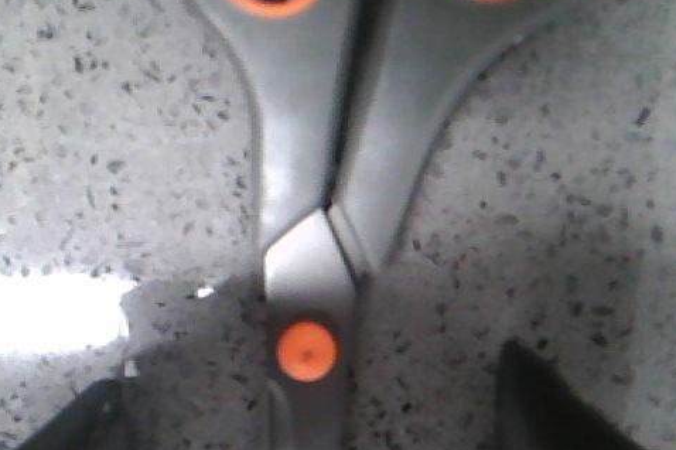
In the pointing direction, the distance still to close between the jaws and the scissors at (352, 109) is 17 mm.
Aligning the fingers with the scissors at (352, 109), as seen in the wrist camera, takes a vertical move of 50 mm up.
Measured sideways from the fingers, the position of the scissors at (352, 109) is 5 mm to the right.
